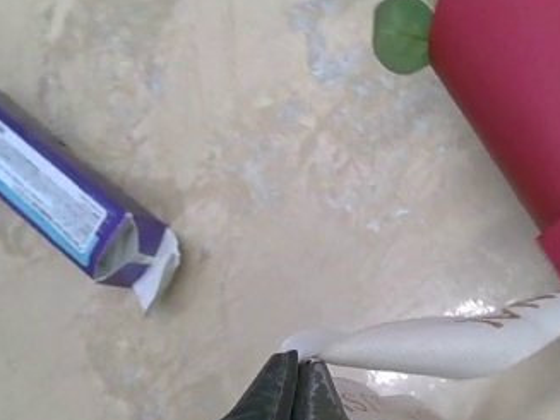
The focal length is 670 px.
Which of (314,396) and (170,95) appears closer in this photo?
(314,396)

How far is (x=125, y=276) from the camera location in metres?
0.414

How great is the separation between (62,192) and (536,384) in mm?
292

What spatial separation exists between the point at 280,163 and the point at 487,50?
153mm

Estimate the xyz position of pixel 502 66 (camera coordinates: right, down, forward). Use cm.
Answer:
(9.1, -5.9, 27.1)

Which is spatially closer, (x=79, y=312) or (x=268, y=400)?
(x=268, y=400)

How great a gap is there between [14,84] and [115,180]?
0.404ft

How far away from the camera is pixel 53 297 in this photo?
0.464m

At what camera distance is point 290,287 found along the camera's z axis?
382 millimetres

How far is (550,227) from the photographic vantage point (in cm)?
25.4

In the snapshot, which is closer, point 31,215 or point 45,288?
point 31,215

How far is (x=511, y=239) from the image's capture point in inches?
12.95

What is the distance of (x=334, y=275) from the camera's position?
1.216ft

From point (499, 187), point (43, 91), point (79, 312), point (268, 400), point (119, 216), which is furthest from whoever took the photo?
point (43, 91)

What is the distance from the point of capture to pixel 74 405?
44.3cm

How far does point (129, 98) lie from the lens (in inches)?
17.93

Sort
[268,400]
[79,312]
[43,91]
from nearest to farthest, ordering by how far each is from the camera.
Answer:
[268,400], [79,312], [43,91]

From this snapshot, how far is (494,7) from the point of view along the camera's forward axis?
27.2cm

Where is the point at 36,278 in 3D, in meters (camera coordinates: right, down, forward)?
(-0.167, 0.048, 0.473)

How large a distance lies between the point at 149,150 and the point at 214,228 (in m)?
0.073

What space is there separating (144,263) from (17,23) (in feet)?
0.733

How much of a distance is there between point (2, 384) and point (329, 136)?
0.291m

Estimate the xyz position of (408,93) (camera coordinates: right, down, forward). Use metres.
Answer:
(0.070, -0.063, 0.366)
